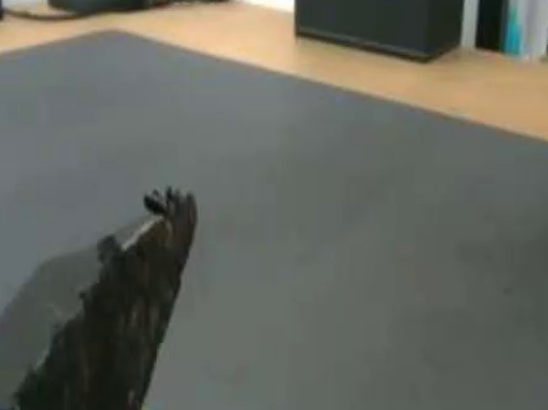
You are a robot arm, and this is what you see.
1. In this photo, does the point at (x=451, y=237) lie less than 200 mm from the point the shot was taken from?
Nope.
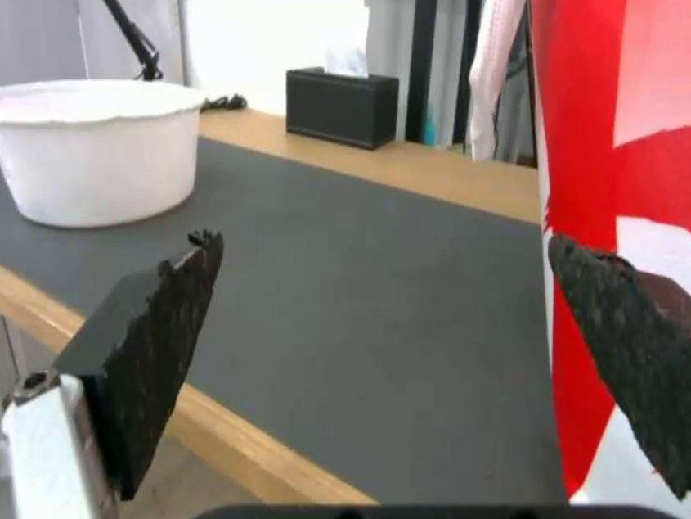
2. In this photo, does the black tissue box at (x=342, y=106) lie less than 400 mm from the point the shot was taken from?
Nope.
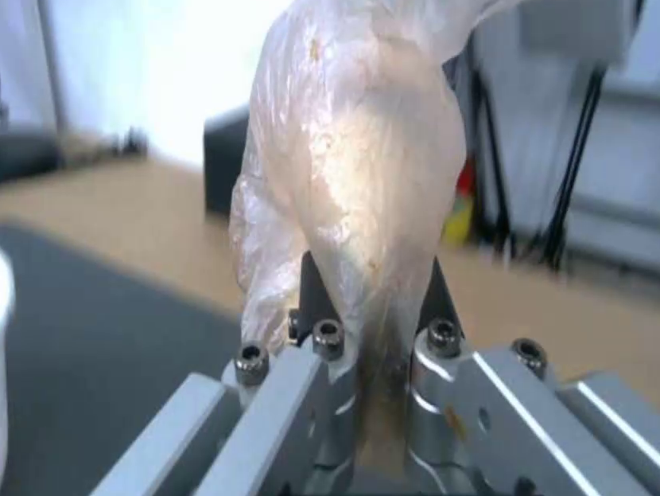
3. In this photo, does the point at (x=222, y=157) lie less than 700 mm from the point the shot was taken from?
Yep.
